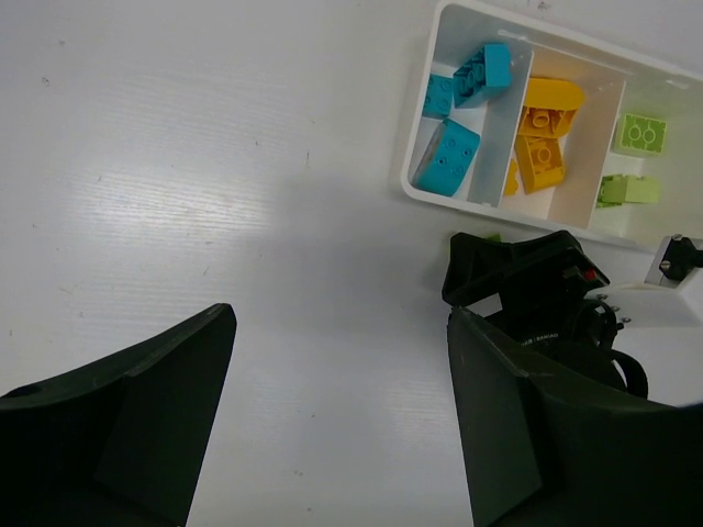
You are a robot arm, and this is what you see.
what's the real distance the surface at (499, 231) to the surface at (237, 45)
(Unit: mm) 288 mm
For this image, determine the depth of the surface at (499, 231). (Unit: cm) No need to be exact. 42 cm
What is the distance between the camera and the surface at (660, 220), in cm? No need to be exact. 41 cm
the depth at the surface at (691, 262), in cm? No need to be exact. 25 cm
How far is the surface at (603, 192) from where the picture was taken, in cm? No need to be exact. 40 cm
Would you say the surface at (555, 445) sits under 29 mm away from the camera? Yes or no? no
